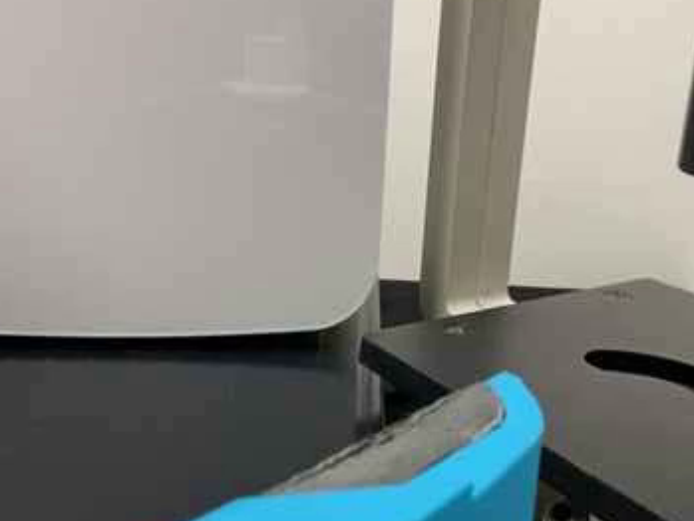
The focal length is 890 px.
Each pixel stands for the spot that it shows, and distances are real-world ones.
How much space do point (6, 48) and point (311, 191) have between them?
124 mm

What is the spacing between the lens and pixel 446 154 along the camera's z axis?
36.6 centimetres

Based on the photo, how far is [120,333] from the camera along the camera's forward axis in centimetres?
38.6

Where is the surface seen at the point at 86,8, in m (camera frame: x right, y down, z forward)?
(-0.096, -0.093, 0.344)

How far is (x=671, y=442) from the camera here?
0.226 m

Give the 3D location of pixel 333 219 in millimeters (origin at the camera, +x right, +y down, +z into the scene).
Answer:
(-6, -17, 365)

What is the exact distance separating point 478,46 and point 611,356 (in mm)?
137

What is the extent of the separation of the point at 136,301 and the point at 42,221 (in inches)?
1.89

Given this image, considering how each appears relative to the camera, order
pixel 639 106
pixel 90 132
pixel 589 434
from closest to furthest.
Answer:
pixel 589 434 → pixel 90 132 → pixel 639 106

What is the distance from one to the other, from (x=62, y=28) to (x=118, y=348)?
0.134 m

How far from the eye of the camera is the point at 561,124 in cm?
66.4

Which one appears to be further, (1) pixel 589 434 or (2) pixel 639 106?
(2) pixel 639 106

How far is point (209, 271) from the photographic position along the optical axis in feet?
1.229

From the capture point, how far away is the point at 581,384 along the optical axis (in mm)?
259

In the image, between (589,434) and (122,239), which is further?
(122,239)

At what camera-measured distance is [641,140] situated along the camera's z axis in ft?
2.176

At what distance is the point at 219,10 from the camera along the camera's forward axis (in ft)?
1.122

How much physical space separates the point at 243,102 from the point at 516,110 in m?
0.110

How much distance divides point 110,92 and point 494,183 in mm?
156

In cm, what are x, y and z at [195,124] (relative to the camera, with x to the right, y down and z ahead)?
(-5.8, -5.3, 35.5)

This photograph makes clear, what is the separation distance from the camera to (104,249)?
37.3cm

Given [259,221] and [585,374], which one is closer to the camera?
[585,374]

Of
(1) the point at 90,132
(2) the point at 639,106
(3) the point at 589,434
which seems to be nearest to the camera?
(3) the point at 589,434
